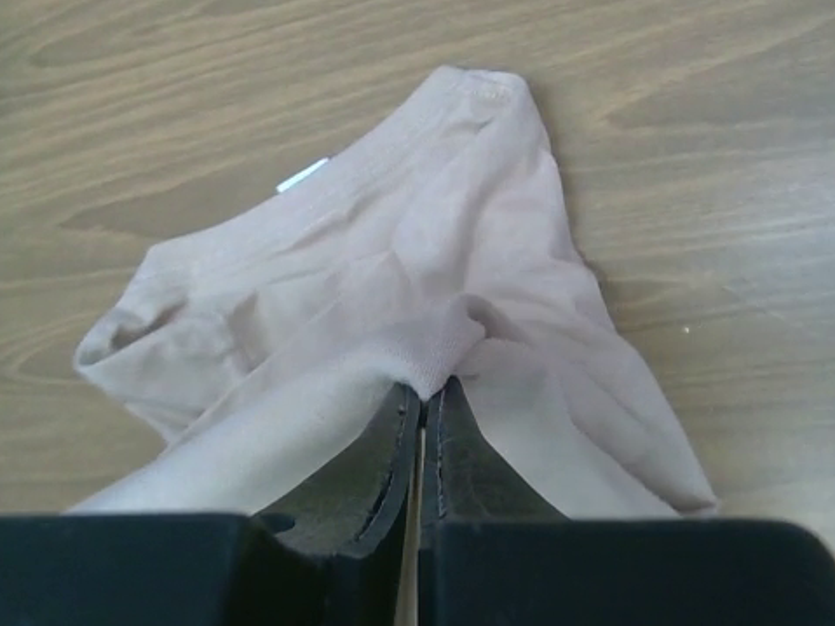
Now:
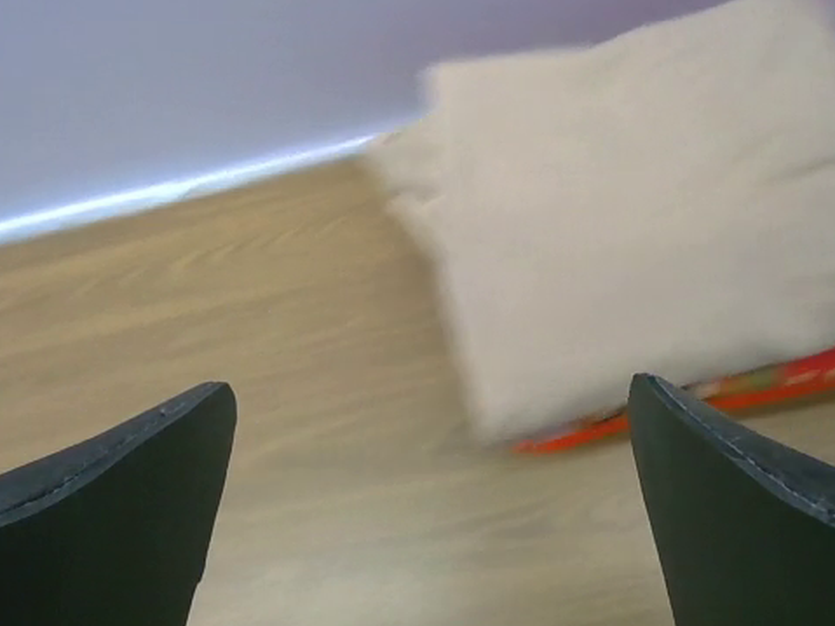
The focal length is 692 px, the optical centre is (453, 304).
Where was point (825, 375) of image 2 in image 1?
out of view
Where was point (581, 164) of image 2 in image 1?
out of view
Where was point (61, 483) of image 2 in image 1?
on the gripper
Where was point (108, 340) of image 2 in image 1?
out of view
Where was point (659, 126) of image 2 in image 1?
out of view
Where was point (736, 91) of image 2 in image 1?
out of view
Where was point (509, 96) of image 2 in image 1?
out of view
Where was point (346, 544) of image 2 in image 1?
[784, 243]
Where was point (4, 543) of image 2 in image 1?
on the gripper
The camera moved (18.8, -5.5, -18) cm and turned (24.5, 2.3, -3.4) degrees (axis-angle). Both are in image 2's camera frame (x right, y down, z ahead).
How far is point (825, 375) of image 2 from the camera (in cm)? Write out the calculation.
In image 1: out of view, so can't triangulate
Estimated depth ≈ 32.7 cm
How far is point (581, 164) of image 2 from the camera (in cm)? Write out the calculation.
In image 1: out of view, so can't triangulate
Estimated depth ≈ 38.8 cm
